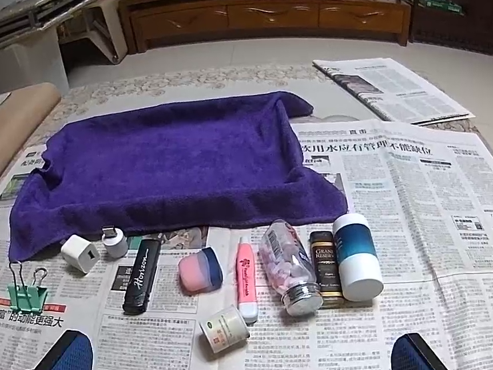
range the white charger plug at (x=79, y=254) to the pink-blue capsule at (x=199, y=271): 12.3 centimeters
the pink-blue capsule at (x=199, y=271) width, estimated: 3.9 centimeters
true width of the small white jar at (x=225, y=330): 3.2 centimeters
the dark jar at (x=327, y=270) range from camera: 30.6 centimeters
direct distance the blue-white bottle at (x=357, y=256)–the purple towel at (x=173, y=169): 25.2 centimeters
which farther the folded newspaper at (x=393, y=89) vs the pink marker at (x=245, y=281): the folded newspaper
